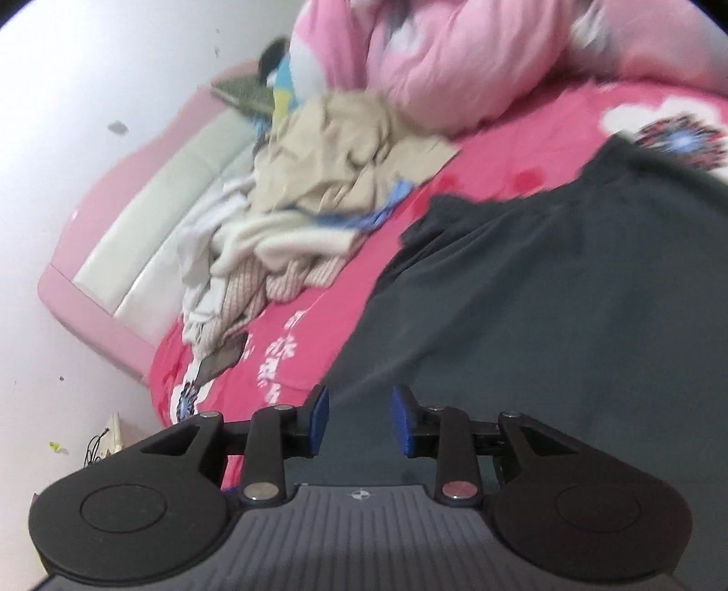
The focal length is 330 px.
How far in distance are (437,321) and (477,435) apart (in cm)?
21.5

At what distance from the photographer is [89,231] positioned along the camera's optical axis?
881 millimetres

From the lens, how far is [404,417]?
0.296 ft

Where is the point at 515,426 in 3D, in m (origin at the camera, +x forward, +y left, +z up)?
(0.075, -0.039, -0.032)

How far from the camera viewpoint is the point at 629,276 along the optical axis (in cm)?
17.5

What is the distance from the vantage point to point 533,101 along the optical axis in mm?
442

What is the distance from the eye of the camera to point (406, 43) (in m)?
0.51

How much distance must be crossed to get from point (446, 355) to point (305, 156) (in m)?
0.47

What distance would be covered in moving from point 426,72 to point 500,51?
0.13 metres

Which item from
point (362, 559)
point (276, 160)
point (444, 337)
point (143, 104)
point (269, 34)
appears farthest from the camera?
point (269, 34)

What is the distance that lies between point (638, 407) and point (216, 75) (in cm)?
171.3

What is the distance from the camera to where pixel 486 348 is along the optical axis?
9.72 inches

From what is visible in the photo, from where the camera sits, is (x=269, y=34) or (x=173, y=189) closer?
(x=173, y=189)

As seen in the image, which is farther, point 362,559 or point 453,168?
point 453,168

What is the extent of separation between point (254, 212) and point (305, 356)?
284 millimetres

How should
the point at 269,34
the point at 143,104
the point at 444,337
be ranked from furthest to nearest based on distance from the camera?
the point at 269,34 > the point at 143,104 > the point at 444,337

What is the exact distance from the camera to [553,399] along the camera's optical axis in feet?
0.60

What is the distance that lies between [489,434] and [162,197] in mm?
1299

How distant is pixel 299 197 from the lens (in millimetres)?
522

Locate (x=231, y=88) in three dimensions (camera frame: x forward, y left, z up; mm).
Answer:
(1107, 557, 890)

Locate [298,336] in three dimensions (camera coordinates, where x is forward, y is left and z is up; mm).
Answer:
(457, 92, -48)

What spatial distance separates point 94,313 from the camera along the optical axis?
0.88 meters

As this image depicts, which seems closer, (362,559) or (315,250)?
(362,559)
